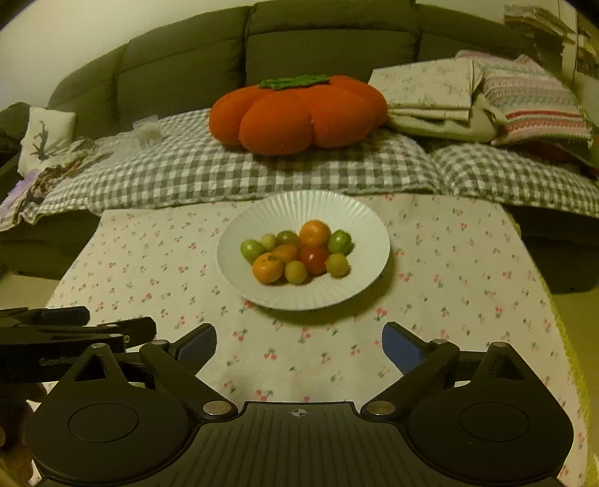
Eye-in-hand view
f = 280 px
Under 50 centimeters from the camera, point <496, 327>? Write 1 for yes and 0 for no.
1
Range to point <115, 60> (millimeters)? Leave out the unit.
782
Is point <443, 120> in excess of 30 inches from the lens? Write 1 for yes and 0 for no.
0
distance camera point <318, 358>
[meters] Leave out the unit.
0.269
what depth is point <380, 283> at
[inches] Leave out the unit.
13.0
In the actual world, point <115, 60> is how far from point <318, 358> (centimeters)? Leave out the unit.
137.6
